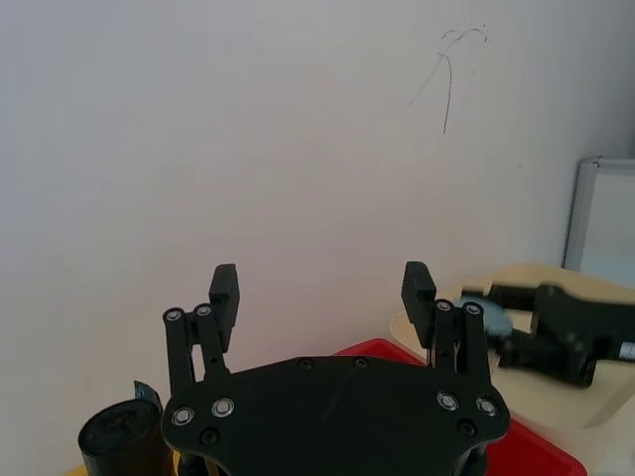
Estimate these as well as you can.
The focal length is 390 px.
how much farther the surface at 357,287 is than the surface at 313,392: 42.6 cm
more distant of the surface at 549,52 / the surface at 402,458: the surface at 549,52
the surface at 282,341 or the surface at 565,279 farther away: the surface at 565,279
